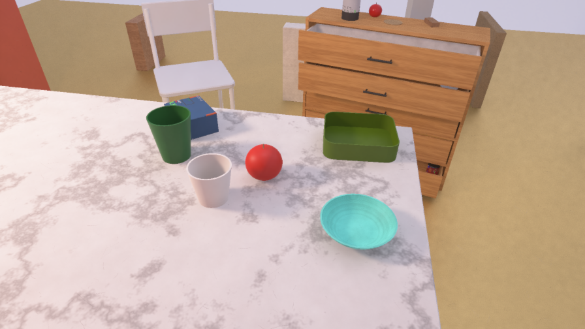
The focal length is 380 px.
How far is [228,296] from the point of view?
568mm

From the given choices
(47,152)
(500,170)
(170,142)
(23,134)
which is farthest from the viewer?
(500,170)

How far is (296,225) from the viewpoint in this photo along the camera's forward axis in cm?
68.9

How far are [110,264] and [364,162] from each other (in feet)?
1.77

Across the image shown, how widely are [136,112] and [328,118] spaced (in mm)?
513

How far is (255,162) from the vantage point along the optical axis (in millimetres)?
748

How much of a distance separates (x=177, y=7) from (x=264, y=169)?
1907mm

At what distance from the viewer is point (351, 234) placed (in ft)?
2.19

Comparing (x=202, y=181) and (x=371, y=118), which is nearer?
(x=202, y=181)

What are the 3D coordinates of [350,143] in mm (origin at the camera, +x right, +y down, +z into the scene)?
(138, -51, 906)

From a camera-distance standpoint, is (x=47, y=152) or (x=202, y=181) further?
(x=47, y=152)

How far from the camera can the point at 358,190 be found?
77.1cm

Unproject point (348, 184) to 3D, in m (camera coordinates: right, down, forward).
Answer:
(0.116, 0.041, 0.786)

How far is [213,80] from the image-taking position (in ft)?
7.49

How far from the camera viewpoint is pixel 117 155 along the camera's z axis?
855 mm

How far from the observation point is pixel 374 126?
0.96m

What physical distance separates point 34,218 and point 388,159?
71.0cm

